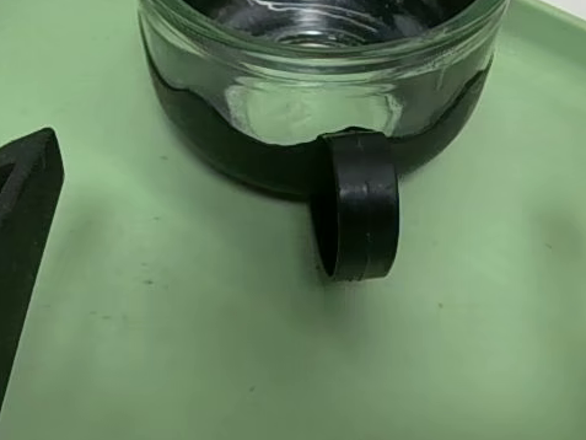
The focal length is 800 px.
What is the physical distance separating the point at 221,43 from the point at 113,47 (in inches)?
3.40

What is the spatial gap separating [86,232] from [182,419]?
0.167 feet

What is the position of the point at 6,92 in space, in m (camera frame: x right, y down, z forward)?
(-0.074, -0.033, 0.206)

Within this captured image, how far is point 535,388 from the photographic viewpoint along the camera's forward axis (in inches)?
6.52

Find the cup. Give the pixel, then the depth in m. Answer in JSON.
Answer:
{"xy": [323, 11], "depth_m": 0.191}

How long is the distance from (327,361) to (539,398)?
0.044 metres

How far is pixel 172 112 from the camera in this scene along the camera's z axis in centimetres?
17.5

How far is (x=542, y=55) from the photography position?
22.3 cm

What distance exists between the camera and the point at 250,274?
178 millimetres

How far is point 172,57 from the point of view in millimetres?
158

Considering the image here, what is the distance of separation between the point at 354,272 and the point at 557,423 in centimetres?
5.3

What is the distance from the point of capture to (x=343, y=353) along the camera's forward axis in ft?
0.551

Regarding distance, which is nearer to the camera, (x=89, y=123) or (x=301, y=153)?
(x=301, y=153)

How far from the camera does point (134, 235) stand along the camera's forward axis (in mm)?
183

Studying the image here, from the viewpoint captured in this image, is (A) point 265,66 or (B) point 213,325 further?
(B) point 213,325

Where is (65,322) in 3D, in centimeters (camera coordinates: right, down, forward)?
(-4.8, 2.1, 16.8)

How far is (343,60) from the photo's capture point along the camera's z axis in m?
0.142

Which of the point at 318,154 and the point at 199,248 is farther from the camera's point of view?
the point at 199,248
